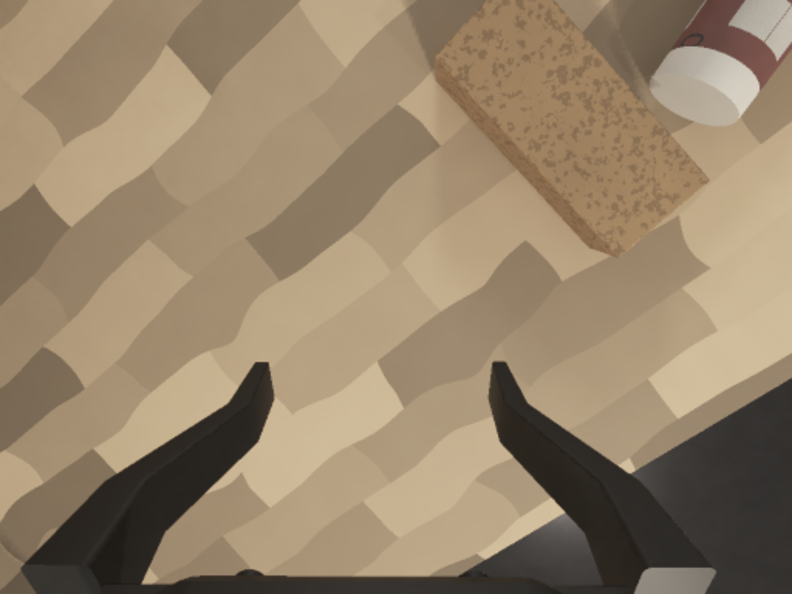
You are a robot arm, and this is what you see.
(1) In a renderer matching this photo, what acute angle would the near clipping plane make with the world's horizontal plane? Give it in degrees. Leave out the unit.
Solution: 14
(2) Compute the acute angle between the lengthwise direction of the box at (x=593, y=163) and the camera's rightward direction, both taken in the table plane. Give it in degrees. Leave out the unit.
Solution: 45
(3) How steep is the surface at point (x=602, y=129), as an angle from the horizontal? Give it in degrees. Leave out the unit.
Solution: 0
